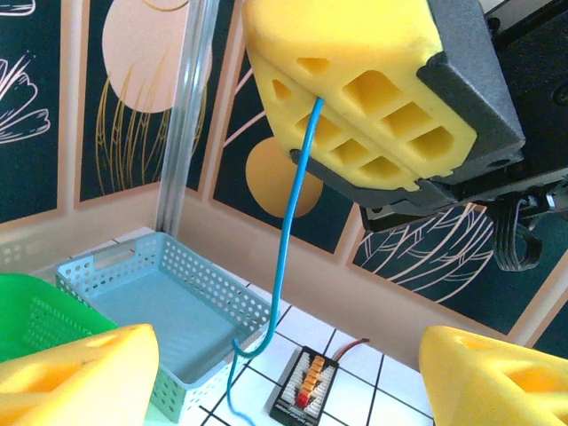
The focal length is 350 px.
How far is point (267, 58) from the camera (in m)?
0.075
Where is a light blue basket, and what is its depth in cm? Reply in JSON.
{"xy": [148, 280], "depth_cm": 65.9}
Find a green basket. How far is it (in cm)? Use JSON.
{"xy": [42, 319], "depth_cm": 45.1}
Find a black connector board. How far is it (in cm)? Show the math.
Pixel: (287, 412)
Edge pixels: (285, 380), (326, 401)
Span in pixels = √((326 − 285)² + (401 − 380)²) = 46 px
True span ≈ 6.8 cm
Distance from the camera = focal length × true span / span in pixels = 350 × 6.8 / 46 = 51.7 cm
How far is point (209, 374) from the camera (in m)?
0.423
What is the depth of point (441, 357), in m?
0.083
